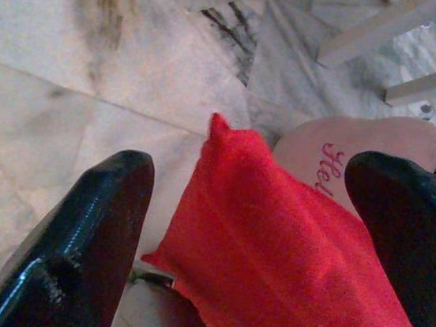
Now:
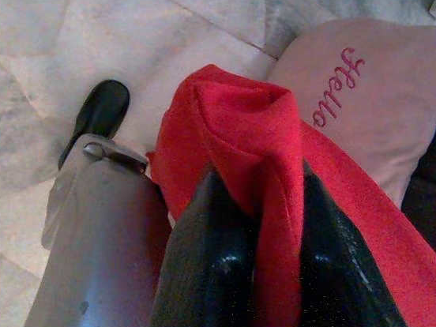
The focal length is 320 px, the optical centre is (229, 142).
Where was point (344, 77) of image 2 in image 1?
[329, 168]
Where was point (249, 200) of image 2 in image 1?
moved
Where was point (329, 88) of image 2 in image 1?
[319, 179]
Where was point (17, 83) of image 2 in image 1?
[35, 214]
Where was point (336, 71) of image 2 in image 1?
[321, 164]
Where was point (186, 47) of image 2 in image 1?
[185, 161]
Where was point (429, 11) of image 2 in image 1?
[385, 101]
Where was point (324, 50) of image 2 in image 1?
[306, 147]
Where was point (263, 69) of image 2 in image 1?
hidden
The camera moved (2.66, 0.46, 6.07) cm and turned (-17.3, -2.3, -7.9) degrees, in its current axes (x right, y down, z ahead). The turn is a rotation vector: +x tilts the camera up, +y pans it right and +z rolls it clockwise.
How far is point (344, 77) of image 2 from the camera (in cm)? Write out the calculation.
Match in image 1: (329, 168)
Lens distortion: small
Corrected for the turn = (329, 168) rotated by (17.3, 2.3, 7.9) degrees = (347, 85)
Disparity in y = 85 - 77 = 8 px, too small to triangulate
Depth ≈ 52.7 cm
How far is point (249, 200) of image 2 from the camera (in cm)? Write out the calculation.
Match in image 1: it moved, so can't triangulate
Depth ≈ 6.2 cm
